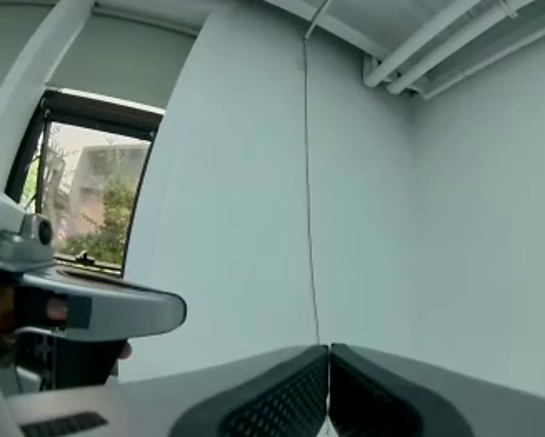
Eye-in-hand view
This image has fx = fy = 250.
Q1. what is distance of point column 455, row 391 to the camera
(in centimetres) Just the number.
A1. 5.0

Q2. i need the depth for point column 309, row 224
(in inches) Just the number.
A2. 48.9

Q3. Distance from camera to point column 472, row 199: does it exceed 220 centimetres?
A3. No

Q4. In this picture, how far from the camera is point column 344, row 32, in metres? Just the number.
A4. 1.373

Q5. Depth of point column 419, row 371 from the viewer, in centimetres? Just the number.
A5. 6.5

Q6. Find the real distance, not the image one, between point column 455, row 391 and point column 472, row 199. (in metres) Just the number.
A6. 1.501

